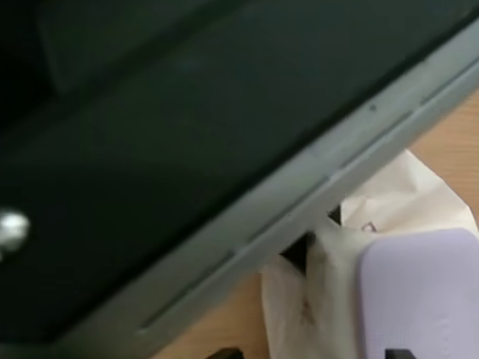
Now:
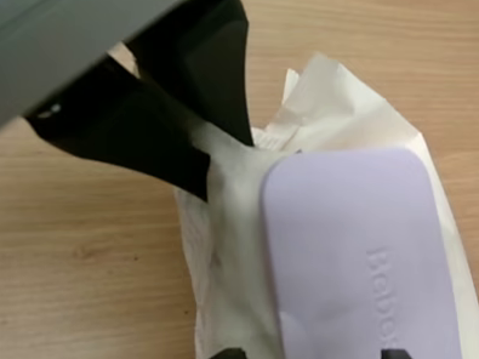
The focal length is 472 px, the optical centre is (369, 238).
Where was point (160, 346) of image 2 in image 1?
out of view
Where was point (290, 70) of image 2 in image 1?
hidden
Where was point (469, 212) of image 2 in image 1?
out of view
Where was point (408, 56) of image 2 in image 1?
[451, 129]
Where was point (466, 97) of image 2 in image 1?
out of view
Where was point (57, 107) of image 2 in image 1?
moved
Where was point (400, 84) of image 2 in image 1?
[444, 153]
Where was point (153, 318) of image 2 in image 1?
hidden
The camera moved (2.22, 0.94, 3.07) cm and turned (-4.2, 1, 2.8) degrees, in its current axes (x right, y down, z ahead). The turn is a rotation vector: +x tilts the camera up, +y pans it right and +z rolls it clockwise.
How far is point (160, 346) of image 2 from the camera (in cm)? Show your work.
In image 1: out of view, so can't triangulate
Estimated depth ≈ 20.3 cm
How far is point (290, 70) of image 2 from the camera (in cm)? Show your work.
In image 1: hidden, so can't triangulate
Estimated depth ≈ 24.5 cm
